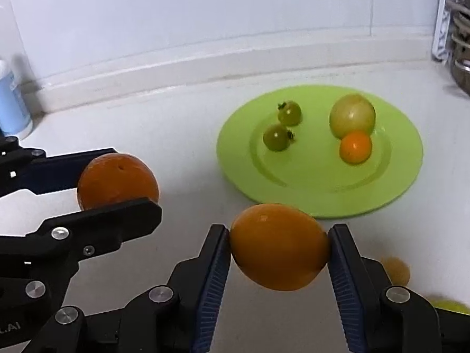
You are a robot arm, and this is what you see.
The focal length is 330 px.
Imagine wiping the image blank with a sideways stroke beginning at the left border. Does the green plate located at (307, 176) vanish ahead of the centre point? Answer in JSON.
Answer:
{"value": "no"}
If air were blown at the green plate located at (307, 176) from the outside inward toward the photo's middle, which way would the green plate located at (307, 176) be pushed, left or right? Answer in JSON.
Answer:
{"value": "left"}
